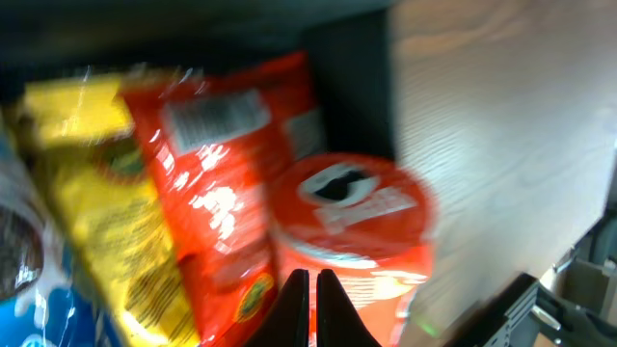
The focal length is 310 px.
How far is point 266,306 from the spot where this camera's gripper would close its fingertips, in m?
0.102

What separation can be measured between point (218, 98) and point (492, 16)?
293 millimetres

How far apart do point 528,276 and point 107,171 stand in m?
0.615

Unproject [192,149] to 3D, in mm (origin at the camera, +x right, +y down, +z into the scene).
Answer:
(-48, -10, 126)

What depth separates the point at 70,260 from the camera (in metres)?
0.113

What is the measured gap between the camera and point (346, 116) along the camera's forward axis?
168 millimetres

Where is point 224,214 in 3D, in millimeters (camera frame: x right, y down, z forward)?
(-40, 19, 145)

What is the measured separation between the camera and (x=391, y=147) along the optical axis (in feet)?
0.494

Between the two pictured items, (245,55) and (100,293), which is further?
(245,55)

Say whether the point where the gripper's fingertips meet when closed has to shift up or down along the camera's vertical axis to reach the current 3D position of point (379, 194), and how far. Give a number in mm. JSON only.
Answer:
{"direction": "up", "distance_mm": 25}

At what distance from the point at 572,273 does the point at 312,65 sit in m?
4.004

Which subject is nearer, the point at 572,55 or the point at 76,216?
the point at 76,216

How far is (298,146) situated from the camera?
160mm

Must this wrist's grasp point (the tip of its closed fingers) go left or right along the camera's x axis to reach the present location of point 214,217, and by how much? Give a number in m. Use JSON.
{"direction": "left", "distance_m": 0.043}

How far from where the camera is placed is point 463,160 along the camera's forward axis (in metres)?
0.330

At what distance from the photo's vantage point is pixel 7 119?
4.75 inches

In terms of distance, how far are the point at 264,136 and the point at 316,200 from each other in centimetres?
4.1

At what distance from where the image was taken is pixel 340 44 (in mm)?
157

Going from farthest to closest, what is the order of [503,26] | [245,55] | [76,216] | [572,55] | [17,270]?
[572,55] → [503,26] → [245,55] → [76,216] → [17,270]

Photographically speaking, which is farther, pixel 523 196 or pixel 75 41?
pixel 523 196

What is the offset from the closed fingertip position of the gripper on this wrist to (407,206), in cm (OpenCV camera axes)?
(3.9, -2.1, 2.9)

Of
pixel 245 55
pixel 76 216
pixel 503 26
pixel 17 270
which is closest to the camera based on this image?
pixel 17 270

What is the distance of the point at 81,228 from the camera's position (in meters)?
0.124

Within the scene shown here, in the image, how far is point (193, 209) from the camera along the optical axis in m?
0.139

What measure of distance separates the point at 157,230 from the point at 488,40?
1.085 feet

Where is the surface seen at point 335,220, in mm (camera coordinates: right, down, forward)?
(9, 17, 119)

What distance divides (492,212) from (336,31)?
34.8 centimetres
